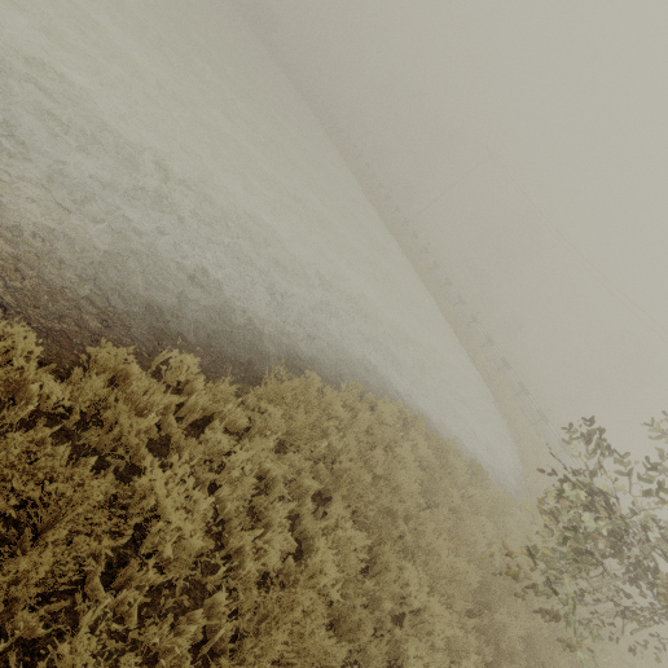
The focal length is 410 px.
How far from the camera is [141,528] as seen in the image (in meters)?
3.97

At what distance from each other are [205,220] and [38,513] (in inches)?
278

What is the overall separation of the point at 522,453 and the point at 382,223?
793 inches

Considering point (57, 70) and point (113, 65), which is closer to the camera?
point (57, 70)

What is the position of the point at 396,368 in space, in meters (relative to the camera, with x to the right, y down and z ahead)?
(1.97, 1.05, 12.67)

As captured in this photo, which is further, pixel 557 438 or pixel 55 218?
pixel 557 438

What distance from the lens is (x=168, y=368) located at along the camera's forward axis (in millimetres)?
5161

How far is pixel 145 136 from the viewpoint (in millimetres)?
9949

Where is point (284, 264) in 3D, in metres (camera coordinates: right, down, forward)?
(-1.30, -1.86, 11.16)

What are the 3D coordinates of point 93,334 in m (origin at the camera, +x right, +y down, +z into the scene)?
(-2.75, 0.00, 4.97)

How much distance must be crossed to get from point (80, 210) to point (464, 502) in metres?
9.31

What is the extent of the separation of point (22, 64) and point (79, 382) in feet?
24.1

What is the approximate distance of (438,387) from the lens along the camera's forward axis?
15.0 meters

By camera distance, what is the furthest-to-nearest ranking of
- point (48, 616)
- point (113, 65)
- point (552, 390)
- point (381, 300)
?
point (552, 390), point (381, 300), point (113, 65), point (48, 616)

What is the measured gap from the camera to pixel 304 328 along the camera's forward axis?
946 cm

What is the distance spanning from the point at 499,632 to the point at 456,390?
36.7ft

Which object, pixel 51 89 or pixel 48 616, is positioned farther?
pixel 51 89

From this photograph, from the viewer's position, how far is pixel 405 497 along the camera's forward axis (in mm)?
7023

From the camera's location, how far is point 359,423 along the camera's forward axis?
23.6ft

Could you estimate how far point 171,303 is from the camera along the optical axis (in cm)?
644

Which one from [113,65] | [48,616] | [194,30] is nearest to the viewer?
[48,616]

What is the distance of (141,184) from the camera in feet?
27.0
